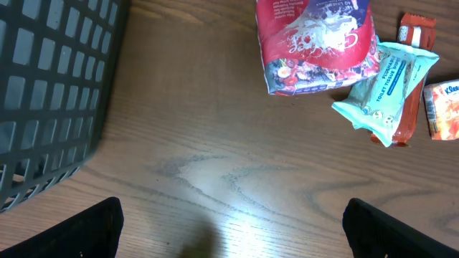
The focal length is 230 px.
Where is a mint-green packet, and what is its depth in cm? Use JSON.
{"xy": [371, 107], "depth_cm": 28.0}
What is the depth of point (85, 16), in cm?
23.5
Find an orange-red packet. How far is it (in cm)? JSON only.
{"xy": [417, 31], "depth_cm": 29.8}
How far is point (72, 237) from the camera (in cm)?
7.0
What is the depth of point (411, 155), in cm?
32.5
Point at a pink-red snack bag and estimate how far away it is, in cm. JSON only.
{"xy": [318, 36], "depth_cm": 26.2}
